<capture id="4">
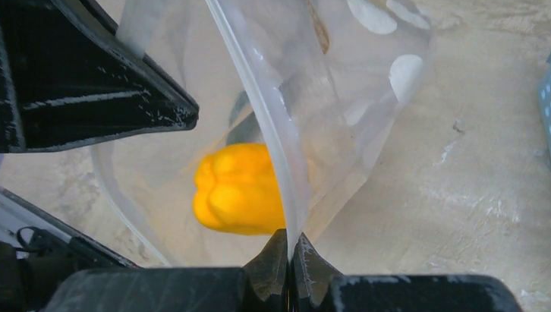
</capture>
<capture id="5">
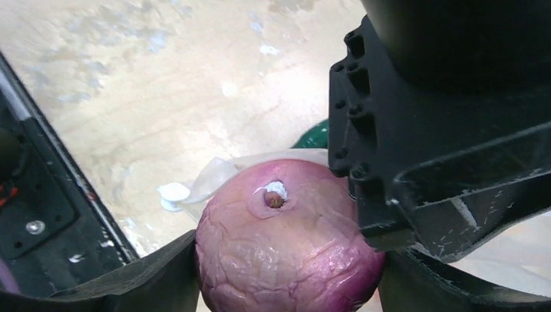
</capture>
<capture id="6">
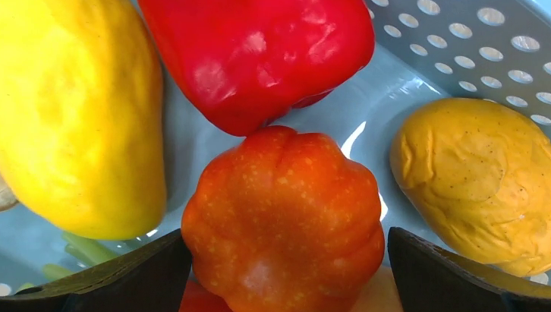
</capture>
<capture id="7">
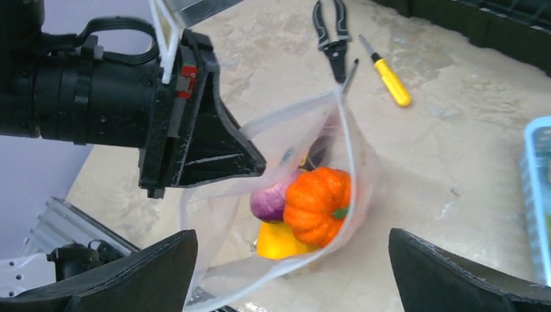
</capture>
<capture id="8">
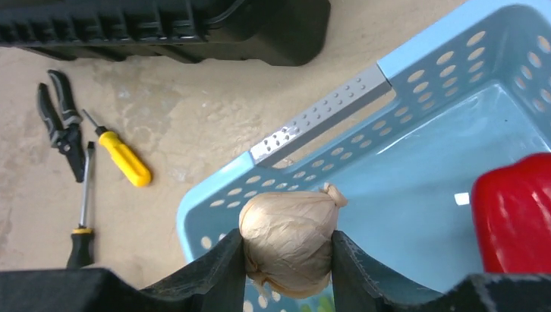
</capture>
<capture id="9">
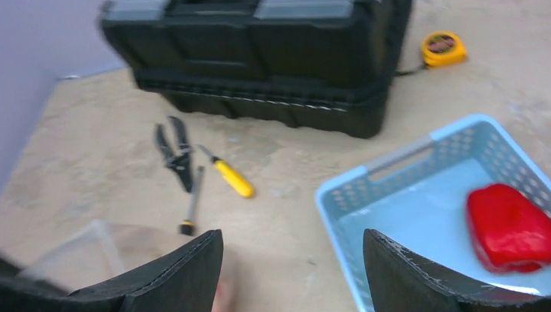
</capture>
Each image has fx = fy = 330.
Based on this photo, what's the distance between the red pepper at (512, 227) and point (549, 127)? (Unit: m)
Around 0.181 meters.
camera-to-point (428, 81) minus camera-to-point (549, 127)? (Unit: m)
0.089 meters farther.
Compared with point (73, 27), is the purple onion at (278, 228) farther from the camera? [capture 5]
No
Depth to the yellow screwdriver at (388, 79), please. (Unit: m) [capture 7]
Estimated at 0.462 meters.
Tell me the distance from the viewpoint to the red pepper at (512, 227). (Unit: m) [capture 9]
Roughly 0.299 meters.
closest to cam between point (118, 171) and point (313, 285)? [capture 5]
Point (313, 285) is closer.
